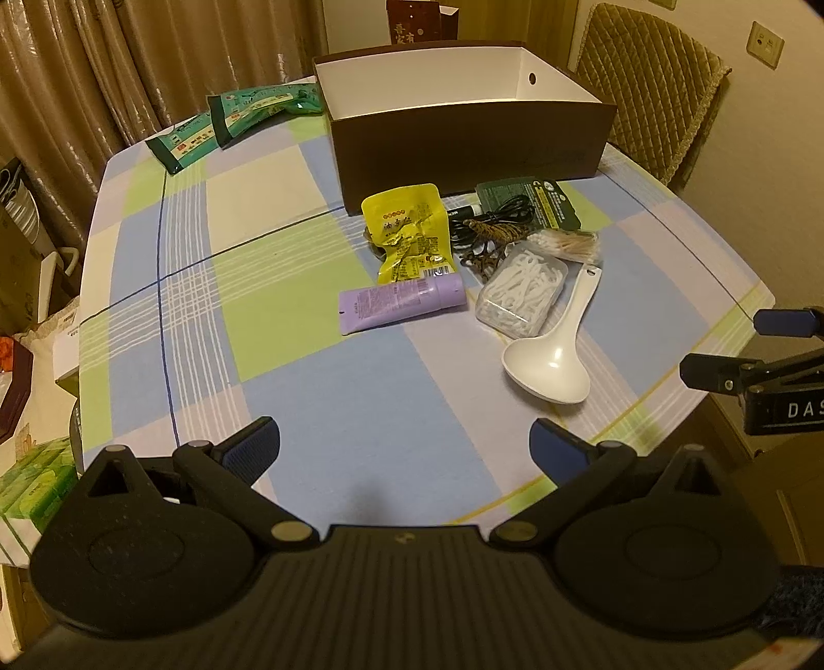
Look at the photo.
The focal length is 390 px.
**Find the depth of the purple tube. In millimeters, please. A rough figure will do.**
318

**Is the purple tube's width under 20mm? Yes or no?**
no

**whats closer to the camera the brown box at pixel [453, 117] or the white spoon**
white spoon

